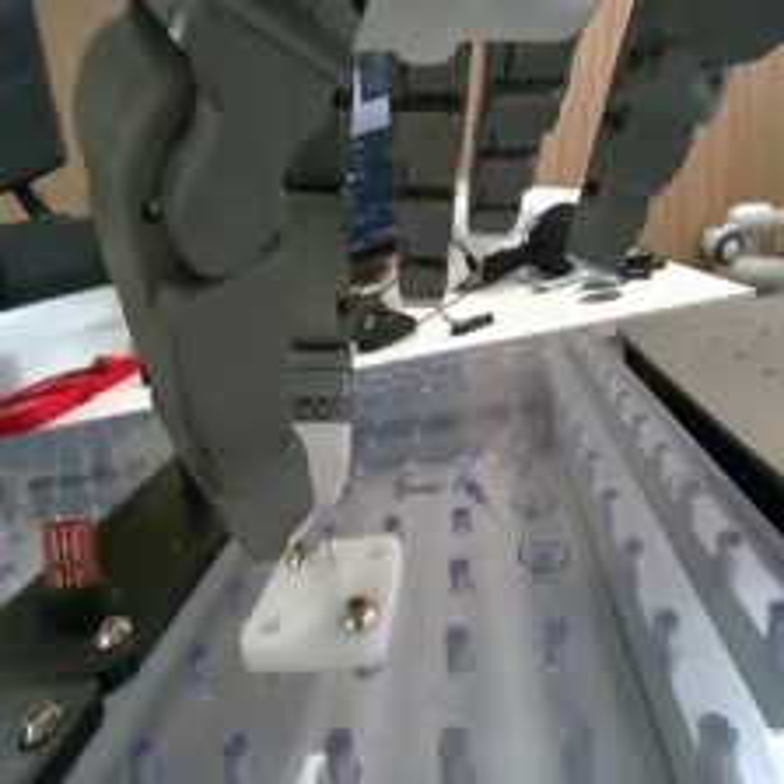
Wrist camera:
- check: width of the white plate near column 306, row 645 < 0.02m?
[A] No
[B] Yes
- [A] No
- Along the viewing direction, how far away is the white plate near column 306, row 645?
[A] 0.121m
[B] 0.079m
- [A] 0.121m
